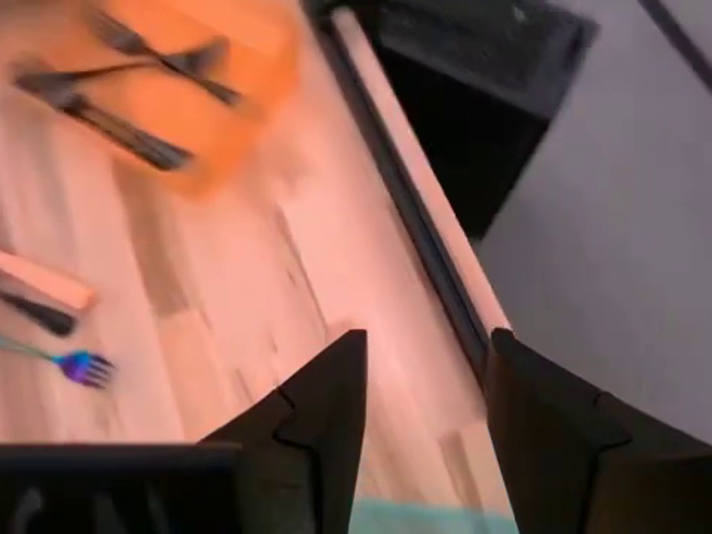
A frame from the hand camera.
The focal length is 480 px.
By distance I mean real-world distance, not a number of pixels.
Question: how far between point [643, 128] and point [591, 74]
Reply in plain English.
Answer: About 24.1 centimeters.

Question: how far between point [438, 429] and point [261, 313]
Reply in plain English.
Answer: About 17.0 centimeters.

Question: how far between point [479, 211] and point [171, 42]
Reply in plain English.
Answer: About 73.9 centimeters.

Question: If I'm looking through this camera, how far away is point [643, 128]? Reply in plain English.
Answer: The camera is 143.9 centimeters from point [643, 128].

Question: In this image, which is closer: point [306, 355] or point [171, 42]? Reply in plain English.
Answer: I'd say point [306, 355].

